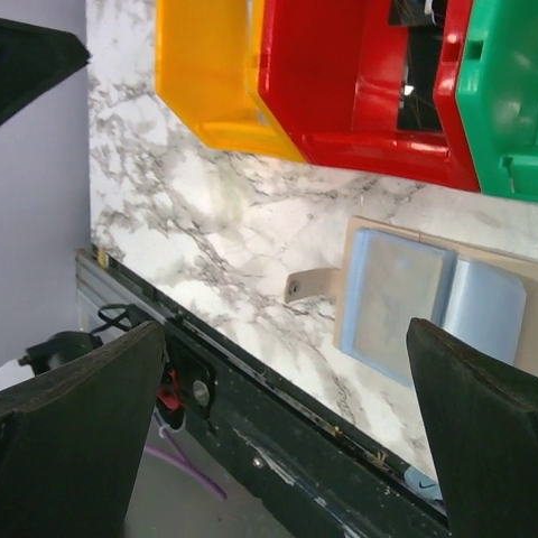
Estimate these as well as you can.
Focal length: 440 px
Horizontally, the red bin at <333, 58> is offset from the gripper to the right.
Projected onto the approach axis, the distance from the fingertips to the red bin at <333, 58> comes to 19.5 centimeters.
